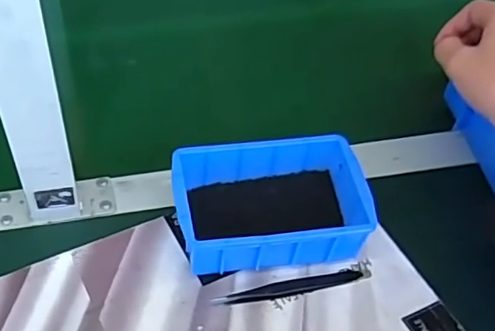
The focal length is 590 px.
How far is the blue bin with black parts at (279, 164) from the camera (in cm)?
47.0
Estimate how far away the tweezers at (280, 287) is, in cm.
45.3
